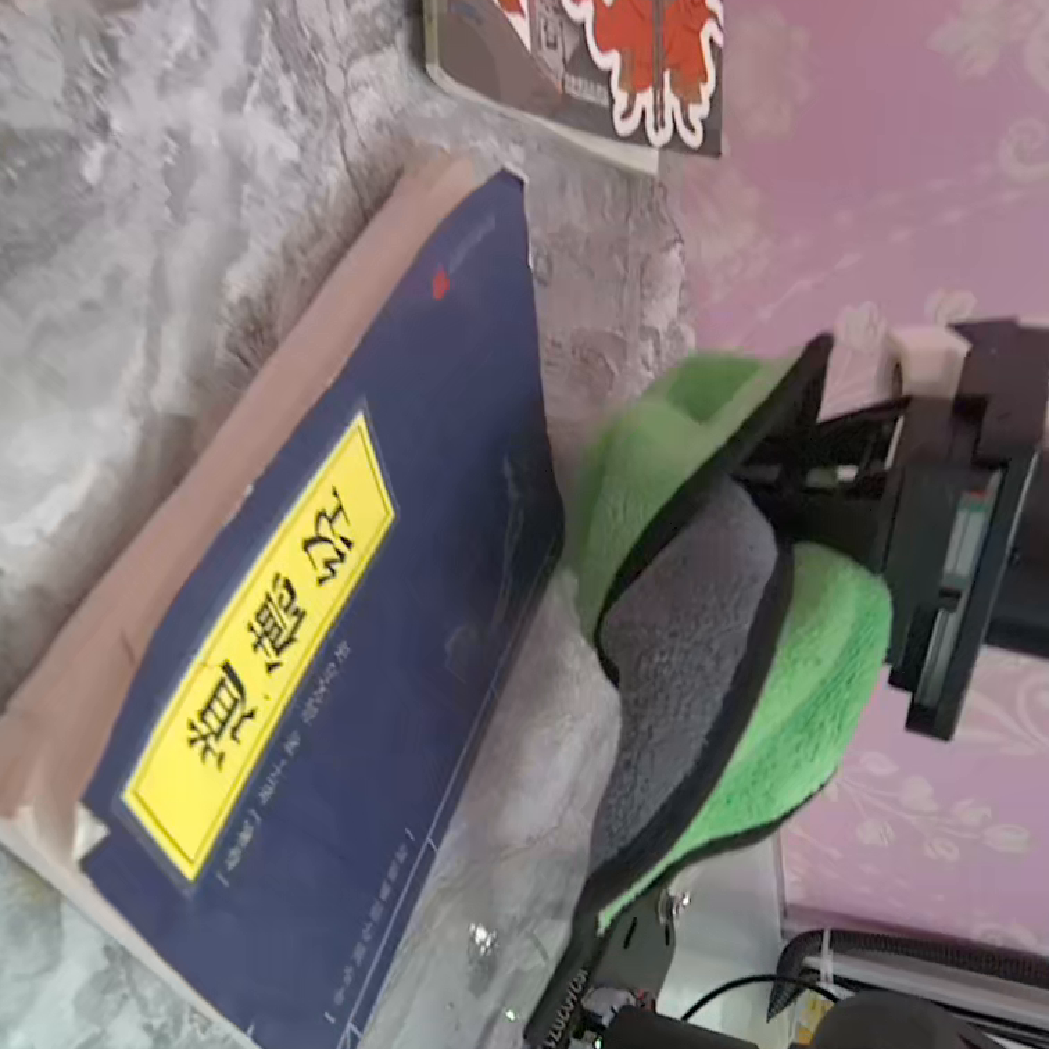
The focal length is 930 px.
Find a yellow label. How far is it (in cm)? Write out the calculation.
Location: (250, 666)
Edges: (155, 840), (373, 445)
Apparent size = sqrt((373 - 155)^2 + (840 - 445)^2) = 451 px
Actual size ≈ 9.5 cm
Distance = focal length * actual size / apparent size = 930 * 9.5 / 451 = 19.6 cm
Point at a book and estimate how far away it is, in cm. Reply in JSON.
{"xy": [222, 759], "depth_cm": 18.8}
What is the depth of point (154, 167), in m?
0.20
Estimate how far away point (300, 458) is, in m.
0.20
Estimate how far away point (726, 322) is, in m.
0.56
